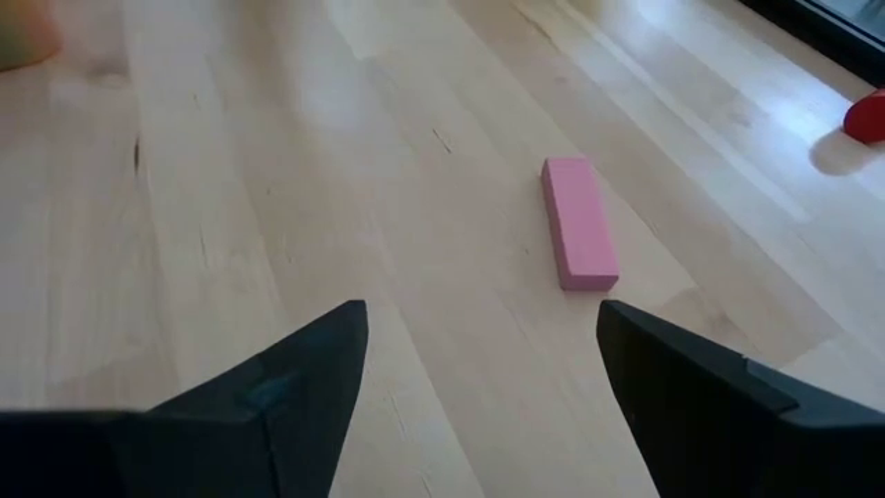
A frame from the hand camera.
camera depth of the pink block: 219 millimetres
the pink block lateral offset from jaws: right: 55 millimetres
